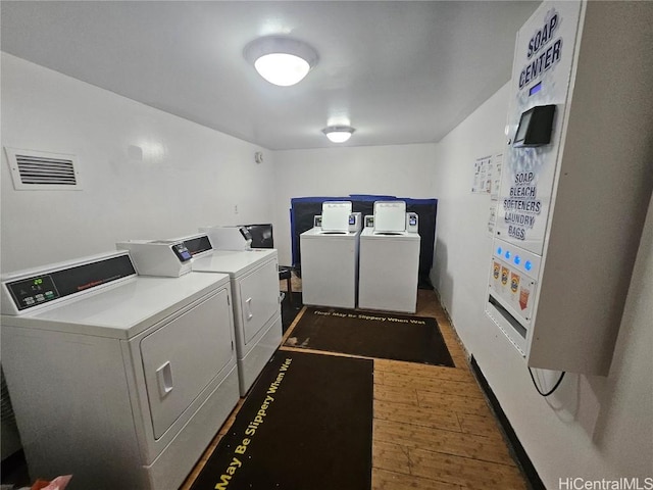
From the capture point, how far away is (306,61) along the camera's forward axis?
131 centimetres

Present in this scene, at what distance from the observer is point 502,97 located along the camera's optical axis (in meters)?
1.69

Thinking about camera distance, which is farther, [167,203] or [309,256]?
[309,256]

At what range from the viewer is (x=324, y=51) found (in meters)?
1.28

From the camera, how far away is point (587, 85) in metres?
0.75

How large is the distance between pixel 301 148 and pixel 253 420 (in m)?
3.83

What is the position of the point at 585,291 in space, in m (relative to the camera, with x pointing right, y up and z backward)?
(0.84, -0.15, -0.85)

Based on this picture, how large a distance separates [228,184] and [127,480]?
2762mm

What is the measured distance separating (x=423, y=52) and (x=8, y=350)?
2305 mm

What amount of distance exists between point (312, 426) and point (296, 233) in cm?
310

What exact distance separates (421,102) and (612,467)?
224cm

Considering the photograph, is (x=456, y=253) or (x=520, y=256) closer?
(x=520, y=256)

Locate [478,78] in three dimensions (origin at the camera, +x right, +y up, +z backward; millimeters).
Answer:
(934, 1028, -1611)

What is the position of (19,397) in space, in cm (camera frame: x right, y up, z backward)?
(-135, -67, -115)

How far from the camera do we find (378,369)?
6.89ft

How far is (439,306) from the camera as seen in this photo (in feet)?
10.6

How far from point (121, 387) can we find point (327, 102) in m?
2.12

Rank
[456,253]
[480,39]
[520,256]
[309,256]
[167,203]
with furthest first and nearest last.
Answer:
[309,256]
[456,253]
[167,203]
[480,39]
[520,256]

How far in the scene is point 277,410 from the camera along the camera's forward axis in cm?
170

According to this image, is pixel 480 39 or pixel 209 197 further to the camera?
pixel 209 197

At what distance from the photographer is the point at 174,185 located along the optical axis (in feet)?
7.75

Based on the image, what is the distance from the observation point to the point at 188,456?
1.31 metres

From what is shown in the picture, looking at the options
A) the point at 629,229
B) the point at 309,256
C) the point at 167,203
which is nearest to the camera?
the point at 629,229
